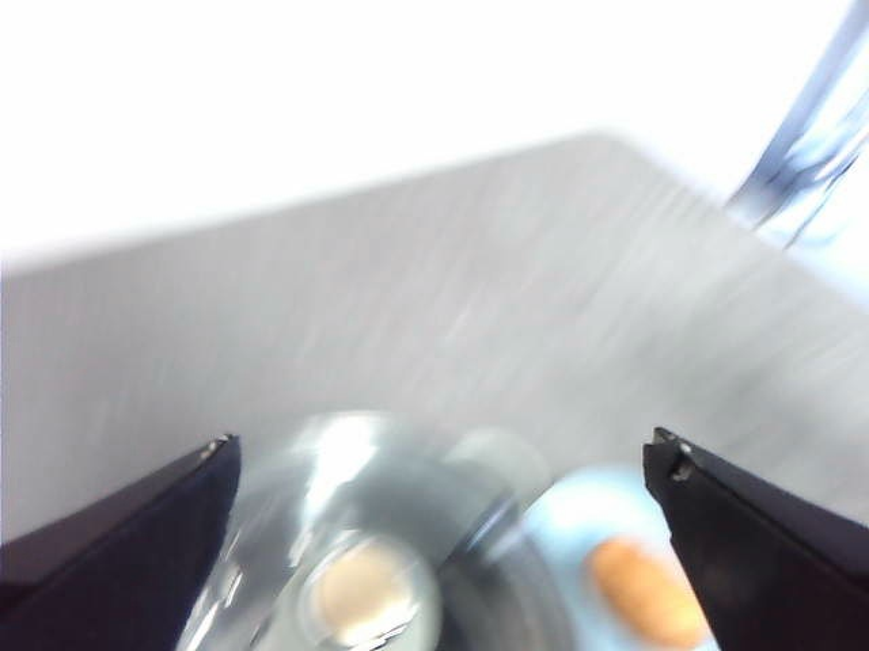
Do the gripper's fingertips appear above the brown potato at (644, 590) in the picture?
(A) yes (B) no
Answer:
A
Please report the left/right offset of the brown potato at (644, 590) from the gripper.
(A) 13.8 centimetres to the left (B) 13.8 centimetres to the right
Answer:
B
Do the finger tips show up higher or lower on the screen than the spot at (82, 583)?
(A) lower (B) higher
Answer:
B
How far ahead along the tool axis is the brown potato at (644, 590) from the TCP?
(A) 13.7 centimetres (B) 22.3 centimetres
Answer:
B
